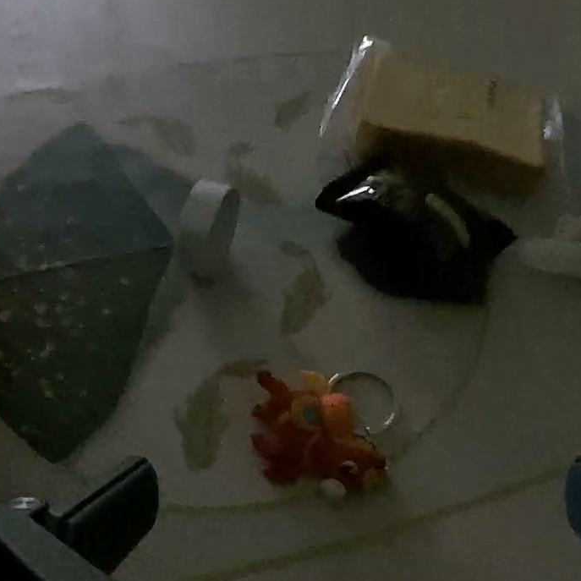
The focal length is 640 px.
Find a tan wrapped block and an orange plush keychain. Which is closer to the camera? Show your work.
Tan wrapped block: at (455, 120), depth ~ 31.7 cm
Orange plush keychain: at (320, 429), depth ~ 22.0 cm
Compare the depths: 22.0 < 31.7
Answer: orange plush keychain
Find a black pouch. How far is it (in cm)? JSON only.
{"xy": [425, 243], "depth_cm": 26.7}
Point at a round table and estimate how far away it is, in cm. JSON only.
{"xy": [539, 2], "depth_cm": 49.0}
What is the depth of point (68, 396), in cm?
22.4
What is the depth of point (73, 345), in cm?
23.6
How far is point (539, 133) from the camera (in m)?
0.324
